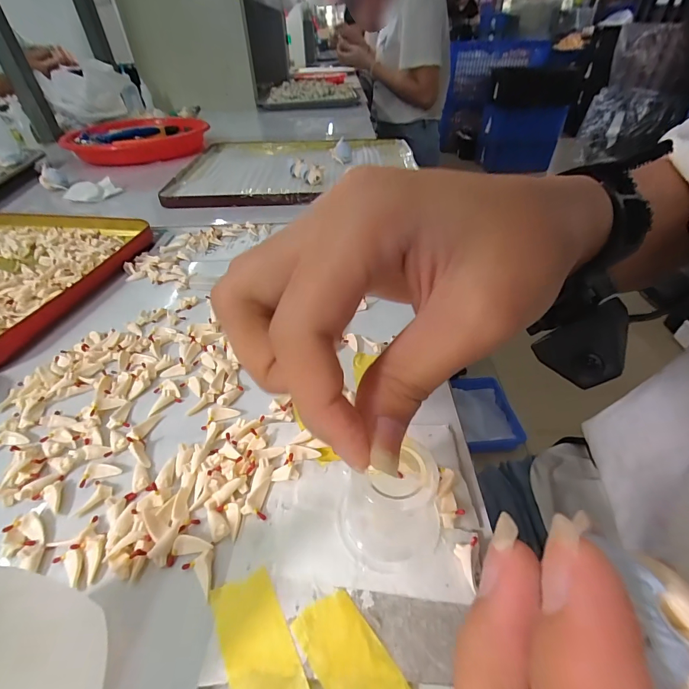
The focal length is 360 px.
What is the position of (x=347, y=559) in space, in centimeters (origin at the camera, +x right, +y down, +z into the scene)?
(0.1, 7.5, 12.6)

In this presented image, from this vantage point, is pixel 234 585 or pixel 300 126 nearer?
pixel 234 585

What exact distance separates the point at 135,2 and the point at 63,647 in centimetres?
124.7

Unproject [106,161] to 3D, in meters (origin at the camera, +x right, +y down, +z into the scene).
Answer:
(-0.353, -0.271, 0.533)

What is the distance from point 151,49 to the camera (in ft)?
3.146

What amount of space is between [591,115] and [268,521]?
2122 millimetres

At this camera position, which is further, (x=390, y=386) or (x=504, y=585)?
(x=390, y=386)

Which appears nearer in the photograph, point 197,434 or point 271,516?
point 271,516

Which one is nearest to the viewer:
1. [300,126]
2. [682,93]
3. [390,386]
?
[390,386]

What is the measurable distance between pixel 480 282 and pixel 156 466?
0.515 ft

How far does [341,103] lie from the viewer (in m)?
0.874

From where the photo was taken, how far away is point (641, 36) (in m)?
1.355

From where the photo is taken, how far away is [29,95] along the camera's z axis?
604mm

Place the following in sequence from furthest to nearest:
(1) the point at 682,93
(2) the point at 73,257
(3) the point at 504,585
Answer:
(1) the point at 682,93 → (2) the point at 73,257 → (3) the point at 504,585

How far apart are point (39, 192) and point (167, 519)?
21.15 inches

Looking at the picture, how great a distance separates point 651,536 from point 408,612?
0.150 meters

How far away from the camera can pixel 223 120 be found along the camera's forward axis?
886 millimetres

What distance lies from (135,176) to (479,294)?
0.573m

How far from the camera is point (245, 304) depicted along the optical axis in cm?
10.4

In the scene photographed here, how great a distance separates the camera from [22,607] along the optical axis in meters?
0.091

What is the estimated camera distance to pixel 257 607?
119 mm

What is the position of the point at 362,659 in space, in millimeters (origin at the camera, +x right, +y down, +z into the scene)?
(5, 95, 108)

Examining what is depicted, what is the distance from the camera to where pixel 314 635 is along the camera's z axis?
0.113m
